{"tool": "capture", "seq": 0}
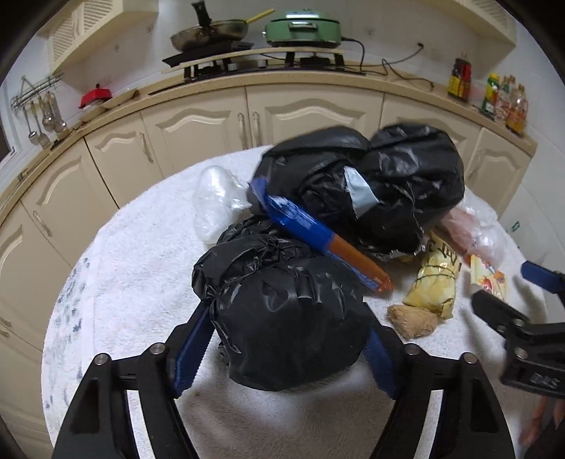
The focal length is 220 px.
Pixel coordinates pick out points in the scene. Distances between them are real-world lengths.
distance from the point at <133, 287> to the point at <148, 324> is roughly 44 mm
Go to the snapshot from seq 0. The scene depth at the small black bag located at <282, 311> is 80 mm.
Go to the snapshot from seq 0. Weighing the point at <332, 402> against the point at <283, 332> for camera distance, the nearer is the point at <283, 332>.
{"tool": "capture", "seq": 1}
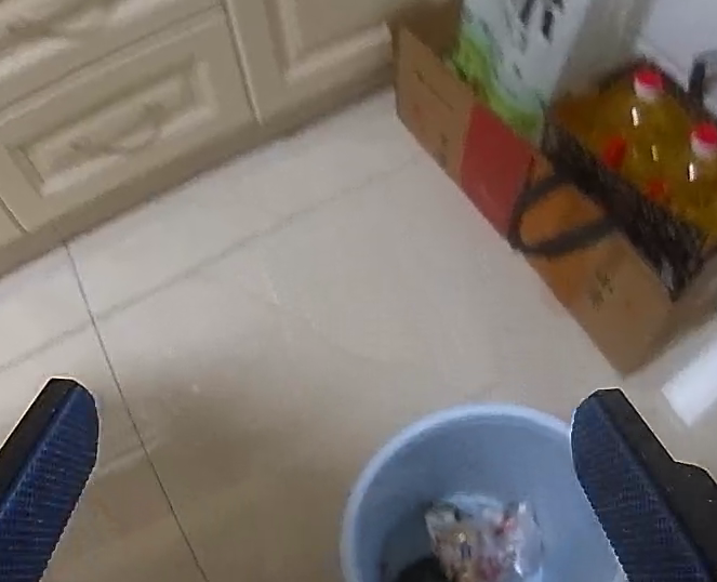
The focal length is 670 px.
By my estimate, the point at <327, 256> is 923 mm from the camera.
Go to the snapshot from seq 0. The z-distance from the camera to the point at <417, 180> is 111 mm.
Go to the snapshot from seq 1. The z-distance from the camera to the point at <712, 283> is 667 mm.
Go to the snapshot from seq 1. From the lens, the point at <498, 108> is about 783 mm away.
